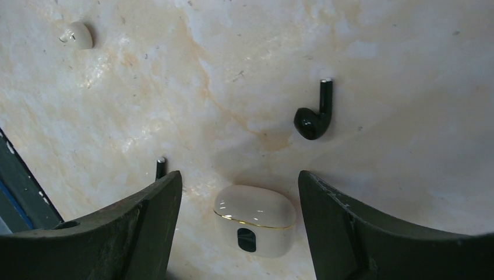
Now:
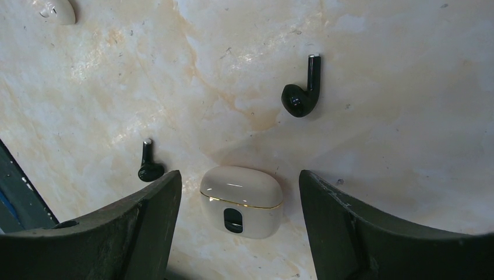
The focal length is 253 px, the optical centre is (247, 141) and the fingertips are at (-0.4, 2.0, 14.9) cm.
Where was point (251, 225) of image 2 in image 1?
[265, 244]
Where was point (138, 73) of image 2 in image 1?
[153, 95]
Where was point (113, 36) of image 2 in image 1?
[129, 59]
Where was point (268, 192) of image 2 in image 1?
[281, 212]
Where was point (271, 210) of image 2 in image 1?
[285, 231]
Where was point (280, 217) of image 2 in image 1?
[293, 237]
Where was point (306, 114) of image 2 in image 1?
[318, 137]
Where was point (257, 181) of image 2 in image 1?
[270, 201]
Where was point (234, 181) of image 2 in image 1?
[247, 200]
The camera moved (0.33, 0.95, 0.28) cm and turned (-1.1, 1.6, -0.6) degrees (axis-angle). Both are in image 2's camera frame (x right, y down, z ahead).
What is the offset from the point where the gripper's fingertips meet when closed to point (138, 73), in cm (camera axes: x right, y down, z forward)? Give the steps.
Same point in image 1: (153, 95)
Lens distortion: small
Corrected for the turn = (153, 95) rotated by (1.1, -1.6, 0.6) degrees = (145, 88)
Shift in y = 88 - 73 = 15 px
Pixels from centre = 88 - 141 = -53 px
Depth = (focal length * move down - pixels from centre * move ahead) / shift = (253 * 0.95 - (-53) * 0.28) / 15 = (240.35 - (-14.84)) / 15 = 255.19 / 15 = 17.0 cm
Right of the camera = (x - centre x) * depth / focal length = (138 - 247) * 17.0 / 253 = -7.3 cm
Down from the camera = (y - centre y) * depth / focal length = (73 - 141) * 17.0 / 253 = -4.6 cm
Offset = (right, down, depth) - fingertips = (-7.3, -4.6, 17.0) - (-0.4, 2.0, 14.9) = (-6.9, -6.6, 2.1) cm
Is that point where the fingertips would close? no
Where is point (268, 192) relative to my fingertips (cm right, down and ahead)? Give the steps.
Same point in image 1: (281, 212)
Lens distortion: small
Corrected for the turn = (281, 212) rotated by (1.1, -1.6, 0.6) degrees = (273, 207)
Shift in y = 207 - 192 = 15 px
Pixels from centre = 207 - 141 = 66 px
Depth = (focal length * move down - pixels from centre * move ahead) / shift = (253 * 0.95 - 66 * 0.28) / 15 = (240.35 - 18.48) / 15 = 221.87 / 15 = 14.8 cm
Right of the camera = (x - centre x) * depth / focal length = (268 - 247) * 14.8 / 253 = 1.2 cm
Down from the camera = (y - centre y) * depth / focal length = (192 - 141) * 14.8 / 253 = 3.0 cm
Offset = (right, down, depth) - fingertips = (1.2, 3.0, 14.8) - (-0.4, 2.0, 14.9) = (1.6, 1.0, -0.1) cm
Is that point where the fingertips would close? yes
